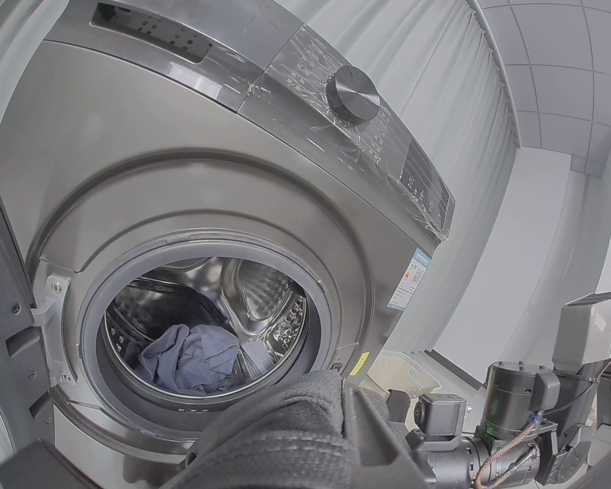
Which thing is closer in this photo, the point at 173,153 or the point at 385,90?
the point at 173,153

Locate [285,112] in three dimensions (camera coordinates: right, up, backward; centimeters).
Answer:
(-2.0, 11.6, -17.7)

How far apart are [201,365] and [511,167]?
11.094 feet

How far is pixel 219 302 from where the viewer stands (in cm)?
50.3

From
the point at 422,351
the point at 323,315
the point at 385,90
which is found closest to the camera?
the point at 323,315

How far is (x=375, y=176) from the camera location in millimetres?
237

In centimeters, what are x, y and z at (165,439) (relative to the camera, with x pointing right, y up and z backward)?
(-21.5, -26.9, -20.6)

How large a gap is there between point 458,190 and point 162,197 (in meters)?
1.758

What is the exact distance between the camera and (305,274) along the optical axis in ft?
0.796

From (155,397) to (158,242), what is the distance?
27.5 cm

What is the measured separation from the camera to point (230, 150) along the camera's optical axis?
17.1 cm

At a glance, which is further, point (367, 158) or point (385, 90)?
point (385, 90)

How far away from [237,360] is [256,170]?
18.90 inches

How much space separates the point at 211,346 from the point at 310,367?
0.219 meters

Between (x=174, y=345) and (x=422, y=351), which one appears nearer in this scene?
(x=174, y=345)

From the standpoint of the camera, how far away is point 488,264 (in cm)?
186.3

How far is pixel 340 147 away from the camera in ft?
0.685

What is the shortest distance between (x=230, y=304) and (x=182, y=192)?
1.335 feet

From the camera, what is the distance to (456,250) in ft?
5.242

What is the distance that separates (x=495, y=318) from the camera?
63.33 inches

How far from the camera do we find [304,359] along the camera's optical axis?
321 mm

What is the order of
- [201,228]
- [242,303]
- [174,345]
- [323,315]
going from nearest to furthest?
[201,228] < [323,315] < [174,345] < [242,303]

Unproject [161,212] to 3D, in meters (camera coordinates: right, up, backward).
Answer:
(-0.123, 0.029, -0.168)
